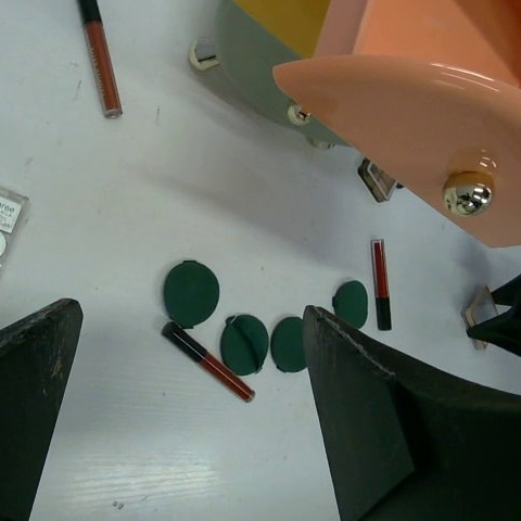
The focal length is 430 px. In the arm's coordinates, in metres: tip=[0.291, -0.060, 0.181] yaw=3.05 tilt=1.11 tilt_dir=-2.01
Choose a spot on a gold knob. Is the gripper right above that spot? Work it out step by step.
Gold knob: pixel (468, 190)
Going straight down, the gripper lands at: (55, 311)
Error right in the picture: about 0.133 m
Error up in the picture: about 0.058 m
Picture right, in the arm's axes = (cos(yaw), sin(yaw)) = (cos(3.05), sin(3.05)) = (-0.996, 0.091)
Picture up, in the arm's axes = (-sin(yaw), cos(yaw)) = (-0.091, -0.996)
Move = error right * picture right + error up * picture up = 0.133 * (-0.996, 0.091) + 0.058 * (-0.091, -0.996) = (-0.138, -0.046) m
Goal = tip + move = (0.291, -0.060) + (-0.138, -0.046) = (0.153, -0.106) m
Distance to move = sqrt((-0.138)^2 + (-0.046)^2) = 0.145 m
Lined up (within 0.02 m)? 0.145 >= 0.02, so no
